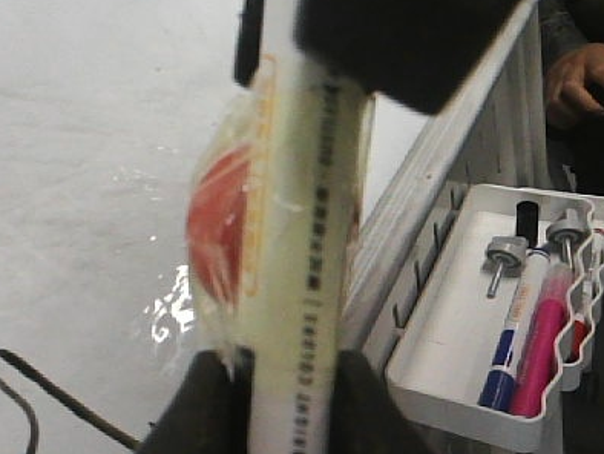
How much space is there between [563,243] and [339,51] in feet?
1.54

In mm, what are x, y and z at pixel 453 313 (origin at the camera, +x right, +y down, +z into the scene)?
(96, 55, 487)

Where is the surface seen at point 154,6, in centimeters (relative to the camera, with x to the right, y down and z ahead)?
(-5.8, -8.6, 29.2)

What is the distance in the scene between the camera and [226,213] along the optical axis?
0.11 metres

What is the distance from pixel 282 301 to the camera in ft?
0.30

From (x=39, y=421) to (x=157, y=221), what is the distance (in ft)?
0.24

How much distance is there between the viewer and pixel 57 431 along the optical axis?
198 millimetres

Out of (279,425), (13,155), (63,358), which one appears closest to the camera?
(279,425)

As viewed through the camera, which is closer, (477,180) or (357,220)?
(357,220)

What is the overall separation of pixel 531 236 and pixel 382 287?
27.2 cm

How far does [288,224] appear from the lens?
0.09 m

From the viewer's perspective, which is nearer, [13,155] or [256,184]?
[256,184]

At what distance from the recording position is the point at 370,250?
0.949 feet

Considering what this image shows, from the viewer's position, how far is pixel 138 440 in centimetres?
21.0

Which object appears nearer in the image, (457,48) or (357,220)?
(457,48)

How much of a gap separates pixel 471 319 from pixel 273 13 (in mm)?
415

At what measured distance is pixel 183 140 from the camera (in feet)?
0.88

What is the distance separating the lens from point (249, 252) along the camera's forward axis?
9.5 cm

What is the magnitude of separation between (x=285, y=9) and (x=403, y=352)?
1.232 feet

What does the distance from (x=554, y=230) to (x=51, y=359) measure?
15.49 inches

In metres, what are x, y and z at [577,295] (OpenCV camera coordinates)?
(0.168, 0.041, 0.473)

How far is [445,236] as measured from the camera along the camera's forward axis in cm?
52.5

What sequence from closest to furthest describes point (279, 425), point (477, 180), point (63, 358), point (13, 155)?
point (279, 425)
point (63, 358)
point (13, 155)
point (477, 180)
